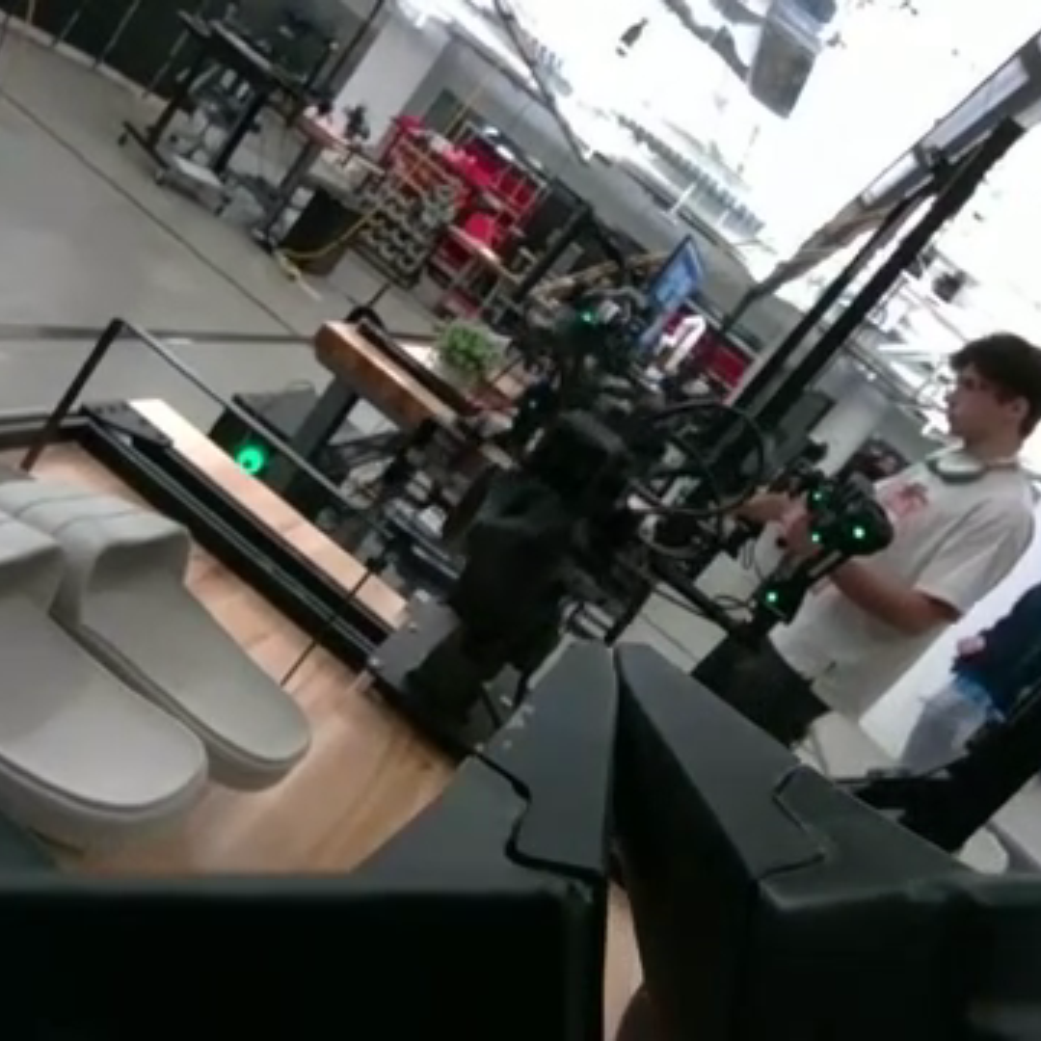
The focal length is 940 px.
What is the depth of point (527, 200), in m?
4.809
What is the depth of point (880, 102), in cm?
448.9
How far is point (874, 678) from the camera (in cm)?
193.2
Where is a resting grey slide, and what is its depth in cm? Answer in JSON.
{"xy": [125, 605], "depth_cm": 49.8}
